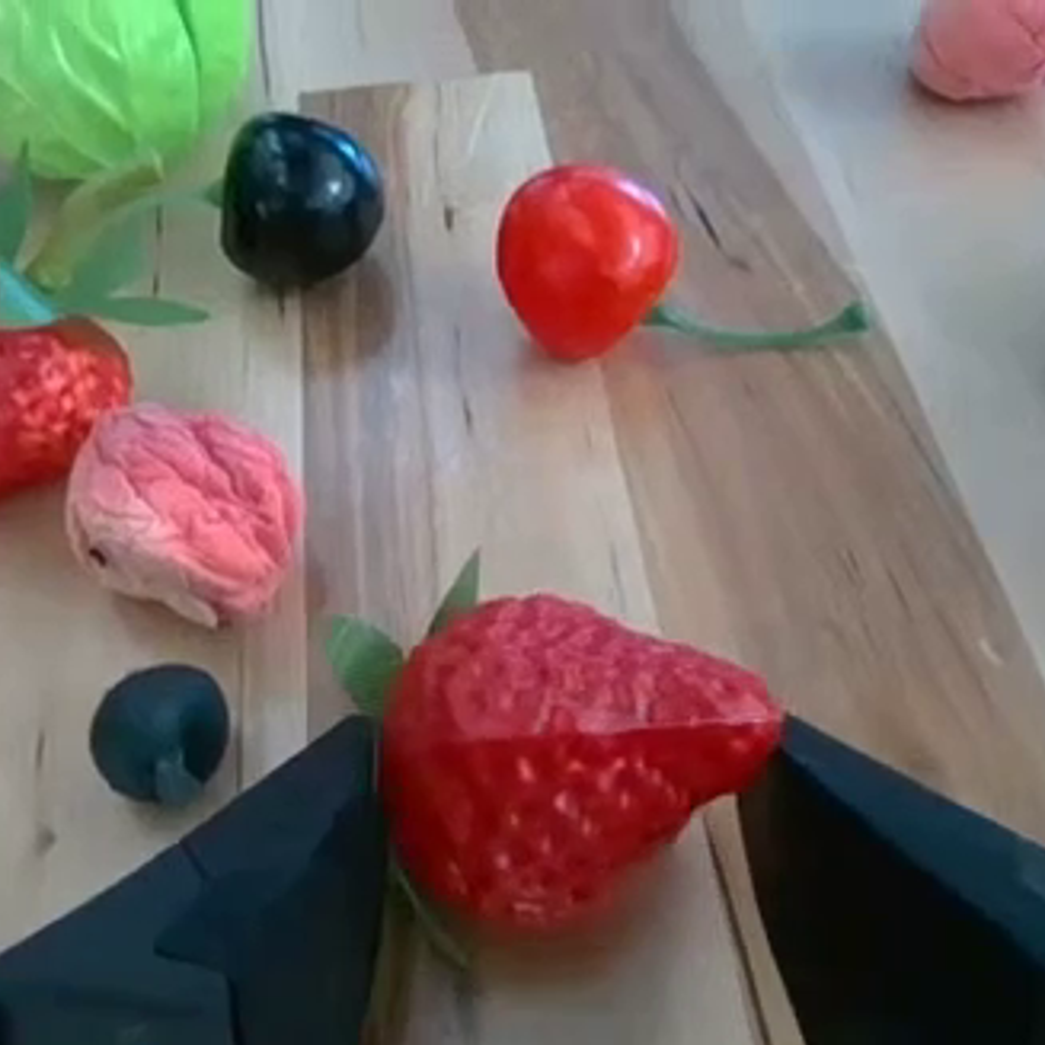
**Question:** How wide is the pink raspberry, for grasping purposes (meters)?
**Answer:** 0.027 metres

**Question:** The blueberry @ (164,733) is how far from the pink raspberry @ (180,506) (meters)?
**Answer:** 0.026 metres

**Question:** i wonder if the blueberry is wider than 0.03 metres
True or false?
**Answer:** false

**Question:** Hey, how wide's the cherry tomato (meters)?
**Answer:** 0.024 metres

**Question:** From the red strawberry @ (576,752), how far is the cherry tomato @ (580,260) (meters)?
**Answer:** 0.075 metres

